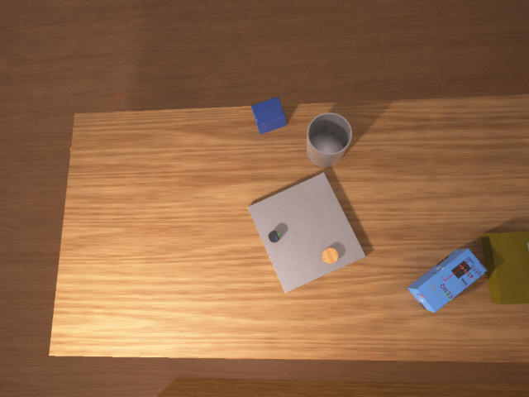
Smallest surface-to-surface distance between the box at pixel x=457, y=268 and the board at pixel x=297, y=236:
9.3 centimetres
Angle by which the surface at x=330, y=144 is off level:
0 deg
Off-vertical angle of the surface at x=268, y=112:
90 deg
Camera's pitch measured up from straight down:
12 deg
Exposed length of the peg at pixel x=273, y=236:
1.6 centimetres
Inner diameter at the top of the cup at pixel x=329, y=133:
7.5 centimetres
